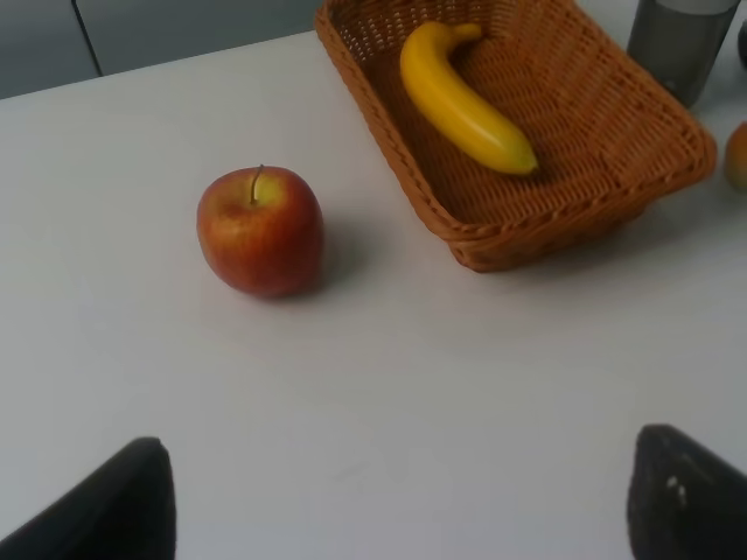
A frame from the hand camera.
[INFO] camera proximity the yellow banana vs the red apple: red apple
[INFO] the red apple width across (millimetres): 76
